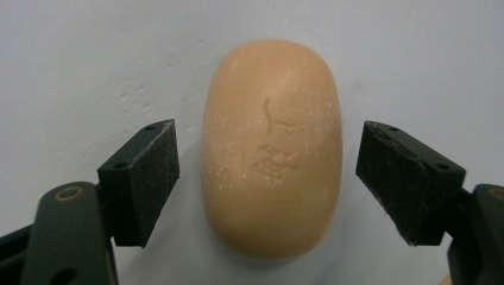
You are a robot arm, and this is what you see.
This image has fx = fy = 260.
- How far should the jaws open to grab the soap bar @ (x=271, y=170)?
A: 2 inches B: 1 inch
- A
- Give me a length estimate for the soap bar @ (x=271, y=170).
- 4 inches.
